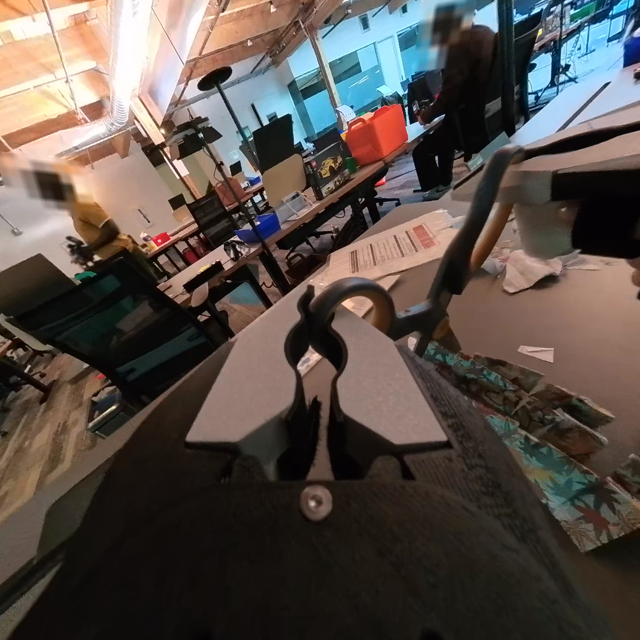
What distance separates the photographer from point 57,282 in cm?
134.9

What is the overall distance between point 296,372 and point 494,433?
0.055 m

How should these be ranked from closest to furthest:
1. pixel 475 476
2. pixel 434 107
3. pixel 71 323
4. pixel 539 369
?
pixel 475 476
pixel 539 369
pixel 71 323
pixel 434 107

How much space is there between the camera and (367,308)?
1.461 feet

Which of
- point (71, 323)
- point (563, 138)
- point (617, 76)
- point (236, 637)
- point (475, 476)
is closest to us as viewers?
point (236, 637)

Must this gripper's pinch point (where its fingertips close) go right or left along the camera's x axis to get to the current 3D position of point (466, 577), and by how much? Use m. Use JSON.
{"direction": "right", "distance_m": 0.023}

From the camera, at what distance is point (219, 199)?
3.559 meters

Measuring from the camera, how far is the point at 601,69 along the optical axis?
3.931 ft

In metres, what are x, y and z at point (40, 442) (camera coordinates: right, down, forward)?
(-2.549, 1.113, 2.446)

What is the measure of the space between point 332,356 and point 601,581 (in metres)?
0.211

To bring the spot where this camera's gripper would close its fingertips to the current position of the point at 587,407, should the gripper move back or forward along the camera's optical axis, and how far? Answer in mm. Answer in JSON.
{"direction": "forward", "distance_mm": 44}

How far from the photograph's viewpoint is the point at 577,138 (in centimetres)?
14.4

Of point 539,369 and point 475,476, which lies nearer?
point 475,476

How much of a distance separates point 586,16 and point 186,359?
6.411 meters

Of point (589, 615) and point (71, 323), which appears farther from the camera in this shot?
point (71, 323)

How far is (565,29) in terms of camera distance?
11.015 feet

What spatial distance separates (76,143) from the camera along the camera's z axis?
491.6cm

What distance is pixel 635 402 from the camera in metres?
0.208

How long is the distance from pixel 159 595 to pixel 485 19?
650.3cm

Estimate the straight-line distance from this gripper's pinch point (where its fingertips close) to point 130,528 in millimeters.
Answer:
121

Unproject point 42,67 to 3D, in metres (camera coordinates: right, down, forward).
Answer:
(-3.676, -3.345, 3.557)

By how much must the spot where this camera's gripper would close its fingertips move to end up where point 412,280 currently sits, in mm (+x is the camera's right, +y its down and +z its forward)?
(156, -53, 304)

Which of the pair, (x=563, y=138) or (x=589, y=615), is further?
(x=563, y=138)

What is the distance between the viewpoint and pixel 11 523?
0.412 metres

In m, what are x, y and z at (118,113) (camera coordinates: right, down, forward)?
(-3.540, -3.634, 4.718)

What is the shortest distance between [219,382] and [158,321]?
3.961 feet

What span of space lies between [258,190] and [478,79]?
2.960 m
